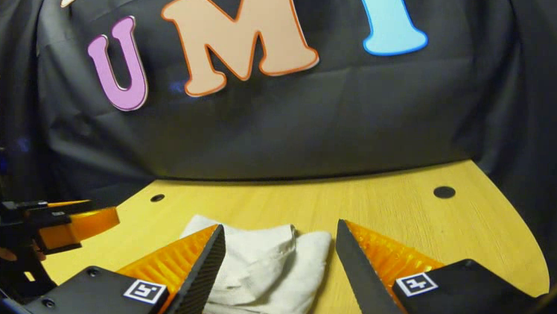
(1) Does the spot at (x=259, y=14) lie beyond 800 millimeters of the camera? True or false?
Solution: false
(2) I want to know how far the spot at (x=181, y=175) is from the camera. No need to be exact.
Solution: I'd estimate 818 millimeters.
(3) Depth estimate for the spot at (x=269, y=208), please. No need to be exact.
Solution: The camera is 632 millimeters from the spot at (x=269, y=208).
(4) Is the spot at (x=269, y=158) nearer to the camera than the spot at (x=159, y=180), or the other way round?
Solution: The spot at (x=269, y=158) is closer to the camera.
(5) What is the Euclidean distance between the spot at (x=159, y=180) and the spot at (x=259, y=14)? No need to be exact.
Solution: Best guess: 806 millimeters.
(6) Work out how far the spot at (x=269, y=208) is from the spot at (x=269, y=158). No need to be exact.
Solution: Roughly 170 millimeters in a straight line.
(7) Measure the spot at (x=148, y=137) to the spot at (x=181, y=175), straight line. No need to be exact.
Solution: Close to 198 millimeters.
